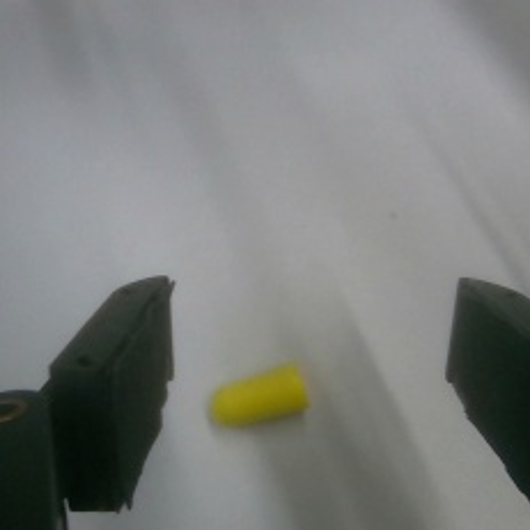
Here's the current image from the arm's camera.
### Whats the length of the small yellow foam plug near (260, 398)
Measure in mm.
Around 24 millimetres, longest side.

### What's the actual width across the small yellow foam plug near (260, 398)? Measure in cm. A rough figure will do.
Just about 1 centimetre.

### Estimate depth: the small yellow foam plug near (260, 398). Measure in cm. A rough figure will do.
It's about 12 centimetres away.

